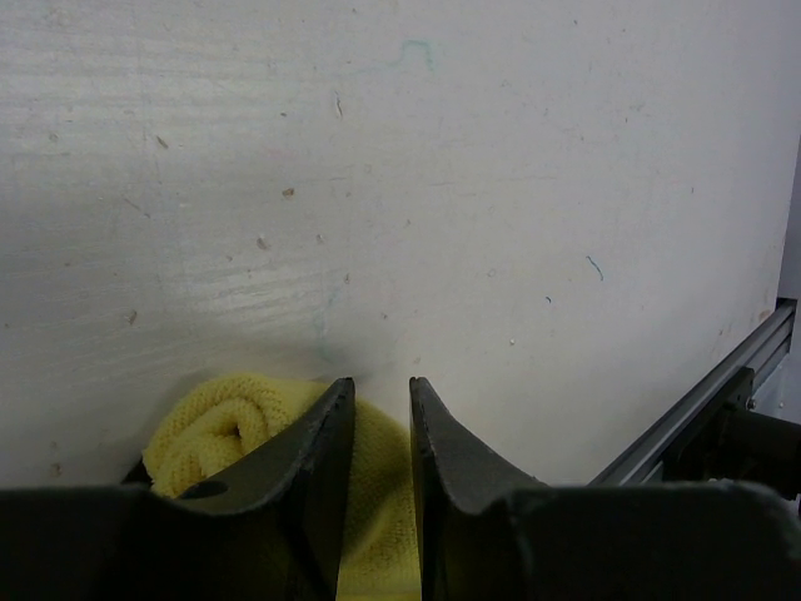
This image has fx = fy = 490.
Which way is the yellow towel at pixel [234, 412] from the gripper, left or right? left
